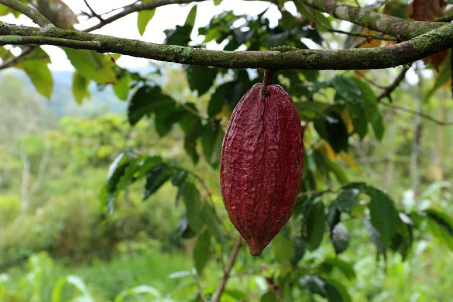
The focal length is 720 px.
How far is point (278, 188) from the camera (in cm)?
73.8
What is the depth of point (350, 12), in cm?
93.1
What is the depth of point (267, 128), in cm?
74.4
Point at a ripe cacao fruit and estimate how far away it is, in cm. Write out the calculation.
Pixel: (261, 164)
Endpoints: (255, 254), (267, 85)
Span in pixels = sqrt((267 - 255)**2 + (254 - 85)**2) = 169 px
True span ~ 17.6 cm
Distance from the camera = focal length * true span / span in pixels = 720 * 17.6 / 169 = 75.0 cm
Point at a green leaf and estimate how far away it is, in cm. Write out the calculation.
Pixel: (371, 107)
Endpoints: (358, 78), (381, 138)
Span in pixels = sqrt((381 - 358)**2 + (138 - 78)**2) = 64 px
True span ~ 10.4 cm
Distance from the camera = focal length * true span / span in pixels = 720 * 10.4 / 64 = 117.0 cm
